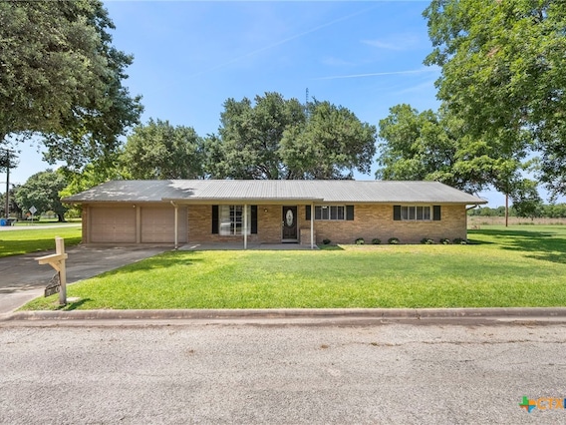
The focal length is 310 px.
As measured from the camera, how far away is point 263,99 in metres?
32.4

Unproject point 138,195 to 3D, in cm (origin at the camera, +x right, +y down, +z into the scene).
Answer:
(-743, -90, 1601)

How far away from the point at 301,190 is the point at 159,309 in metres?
13.0

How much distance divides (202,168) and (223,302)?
92.4 feet

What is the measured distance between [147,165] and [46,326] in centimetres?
2690

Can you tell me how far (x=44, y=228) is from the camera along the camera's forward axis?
3046cm

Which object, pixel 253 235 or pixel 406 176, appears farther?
pixel 406 176

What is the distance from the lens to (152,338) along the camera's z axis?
418cm

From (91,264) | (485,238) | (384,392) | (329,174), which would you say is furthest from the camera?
(329,174)

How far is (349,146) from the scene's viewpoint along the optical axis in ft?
98.0

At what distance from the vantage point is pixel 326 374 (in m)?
3.23

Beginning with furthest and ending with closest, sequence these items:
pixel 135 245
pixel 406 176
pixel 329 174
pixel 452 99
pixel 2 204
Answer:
1. pixel 2 204
2. pixel 329 174
3. pixel 406 176
4. pixel 135 245
5. pixel 452 99

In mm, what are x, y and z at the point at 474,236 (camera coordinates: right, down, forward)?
(12751, 1613, 20567)

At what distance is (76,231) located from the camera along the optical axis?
25.3m

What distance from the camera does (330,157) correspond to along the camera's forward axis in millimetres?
29046

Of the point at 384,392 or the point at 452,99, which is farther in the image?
the point at 452,99

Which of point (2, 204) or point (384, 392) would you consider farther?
point (2, 204)

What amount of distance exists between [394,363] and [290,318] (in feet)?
6.12

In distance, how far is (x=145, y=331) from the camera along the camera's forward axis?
4436 mm

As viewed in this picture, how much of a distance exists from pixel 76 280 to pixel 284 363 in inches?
246

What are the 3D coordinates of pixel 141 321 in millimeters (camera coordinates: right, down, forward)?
(-2208, 1697, 4860)

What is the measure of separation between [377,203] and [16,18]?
15.0 m

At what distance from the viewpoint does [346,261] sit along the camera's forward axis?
9846mm
